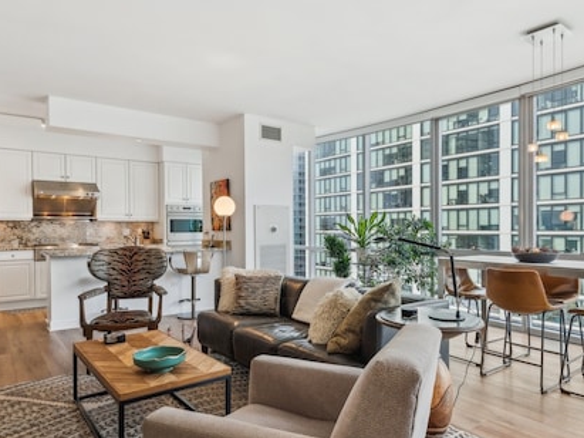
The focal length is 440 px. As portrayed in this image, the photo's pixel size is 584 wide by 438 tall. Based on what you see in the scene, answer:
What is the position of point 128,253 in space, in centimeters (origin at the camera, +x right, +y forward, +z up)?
(-158, 427, -34)

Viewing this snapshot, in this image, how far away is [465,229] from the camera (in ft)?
17.3

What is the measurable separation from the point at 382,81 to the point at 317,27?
1.46 m

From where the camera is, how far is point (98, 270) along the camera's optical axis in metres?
4.19

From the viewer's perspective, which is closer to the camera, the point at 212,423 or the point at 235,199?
the point at 212,423

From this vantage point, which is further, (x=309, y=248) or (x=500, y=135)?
(x=309, y=248)

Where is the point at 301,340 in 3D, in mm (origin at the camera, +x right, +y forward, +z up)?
(71, 2986, -833)

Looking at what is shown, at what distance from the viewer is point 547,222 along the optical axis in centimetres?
453

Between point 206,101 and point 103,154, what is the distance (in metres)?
2.82

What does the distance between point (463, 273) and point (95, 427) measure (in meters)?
3.37

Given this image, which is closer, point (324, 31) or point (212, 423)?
point (212, 423)

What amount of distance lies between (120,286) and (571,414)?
3.78 meters

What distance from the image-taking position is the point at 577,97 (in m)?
4.31

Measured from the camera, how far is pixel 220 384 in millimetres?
3209

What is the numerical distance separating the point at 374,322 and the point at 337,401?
2.91ft

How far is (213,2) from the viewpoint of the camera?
304 centimetres

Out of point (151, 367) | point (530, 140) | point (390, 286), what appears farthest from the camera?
point (530, 140)

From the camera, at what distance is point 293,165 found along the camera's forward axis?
646 centimetres

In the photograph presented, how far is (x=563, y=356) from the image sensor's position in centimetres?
333

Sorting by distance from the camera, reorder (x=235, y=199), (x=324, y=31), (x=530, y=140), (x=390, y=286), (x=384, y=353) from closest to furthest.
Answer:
(x=384, y=353)
(x=390, y=286)
(x=324, y=31)
(x=530, y=140)
(x=235, y=199)

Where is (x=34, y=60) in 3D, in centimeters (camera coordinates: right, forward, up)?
(-233, 404, 143)

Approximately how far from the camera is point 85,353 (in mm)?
2652

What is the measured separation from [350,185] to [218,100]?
2500 mm
